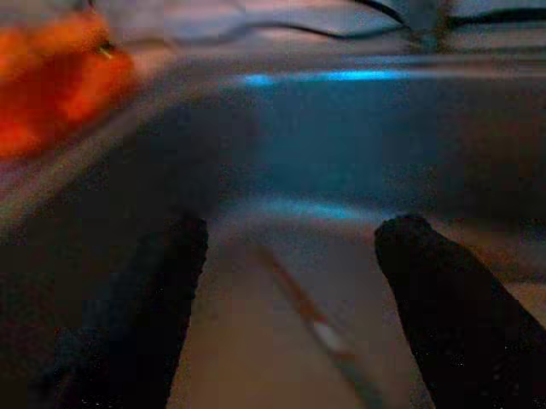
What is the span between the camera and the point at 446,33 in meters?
0.292

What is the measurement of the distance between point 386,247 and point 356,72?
22.6 cm

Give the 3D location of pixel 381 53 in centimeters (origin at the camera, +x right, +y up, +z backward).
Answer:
(9.9, 12.7, -29.5)

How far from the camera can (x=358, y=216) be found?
355 millimetres

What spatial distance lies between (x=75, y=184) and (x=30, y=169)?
0.029 m

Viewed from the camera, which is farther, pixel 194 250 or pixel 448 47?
pixel 448 47

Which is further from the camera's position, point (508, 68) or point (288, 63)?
point (288, 63)

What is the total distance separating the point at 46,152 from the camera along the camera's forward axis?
9.91 inches

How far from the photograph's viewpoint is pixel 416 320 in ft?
0.257

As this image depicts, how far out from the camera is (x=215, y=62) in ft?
1.124

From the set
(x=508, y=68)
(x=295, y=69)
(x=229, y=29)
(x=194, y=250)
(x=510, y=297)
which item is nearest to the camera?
(x=510, y=297)

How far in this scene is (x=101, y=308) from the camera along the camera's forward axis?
0.200 ft

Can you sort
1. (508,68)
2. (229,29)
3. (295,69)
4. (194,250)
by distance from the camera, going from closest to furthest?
(194,250) < (508,68) < (295,69) < (229,29)

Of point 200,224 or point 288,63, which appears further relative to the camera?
point 288,63

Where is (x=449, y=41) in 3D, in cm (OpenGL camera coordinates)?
(15.4, 13.4, -28.6)

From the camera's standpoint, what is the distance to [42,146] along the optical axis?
0.255 metres

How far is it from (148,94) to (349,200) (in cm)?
22.2

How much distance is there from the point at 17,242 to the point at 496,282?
25.6 centimetres

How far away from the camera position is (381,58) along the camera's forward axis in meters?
0.288

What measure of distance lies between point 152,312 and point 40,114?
10.99 inches

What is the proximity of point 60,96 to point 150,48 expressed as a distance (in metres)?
0.150

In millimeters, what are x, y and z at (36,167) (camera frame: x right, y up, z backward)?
(-163, 22, -239)

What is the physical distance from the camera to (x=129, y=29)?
41.8 centimetres
